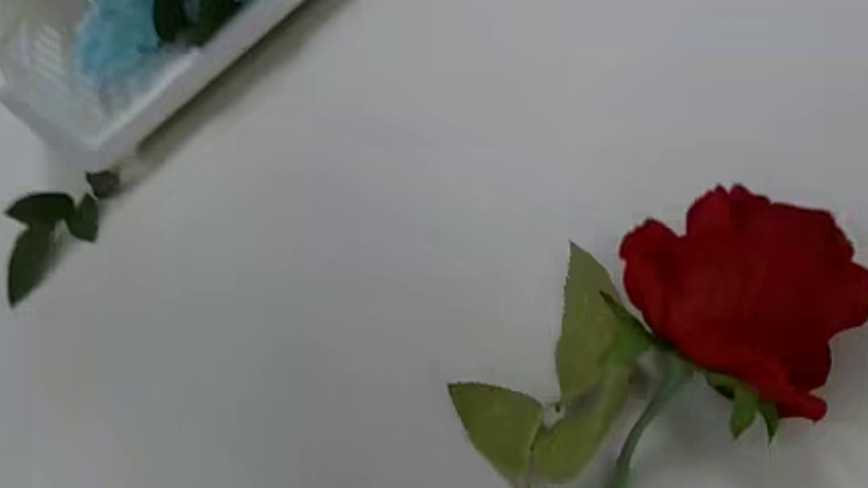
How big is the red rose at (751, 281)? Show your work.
Actual size ≈ 7.8 cm
Endpoints: (648, 222), (836, 331)
Size in pixels = sqrt((836 - 648)^2 + (331 - 222)^2) = 217 px
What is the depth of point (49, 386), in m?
0.556
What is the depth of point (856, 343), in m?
0.282
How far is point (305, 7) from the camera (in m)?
0.632
